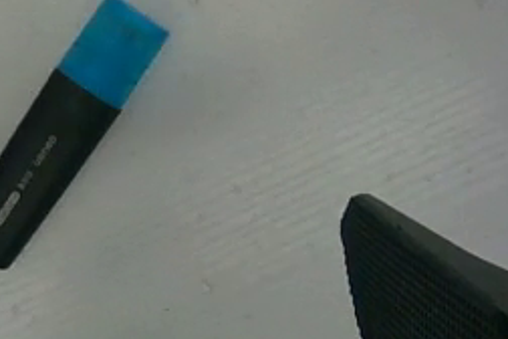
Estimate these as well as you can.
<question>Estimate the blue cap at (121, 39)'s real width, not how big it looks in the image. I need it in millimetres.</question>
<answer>25 mm</answer>
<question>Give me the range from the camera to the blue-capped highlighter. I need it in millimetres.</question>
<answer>267 mm</answer>
